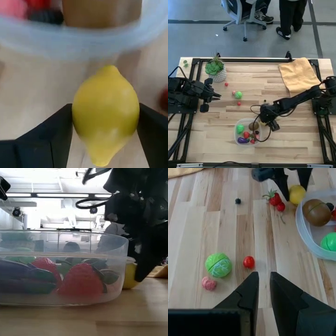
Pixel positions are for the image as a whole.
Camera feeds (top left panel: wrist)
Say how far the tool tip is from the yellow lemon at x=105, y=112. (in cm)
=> 2.9
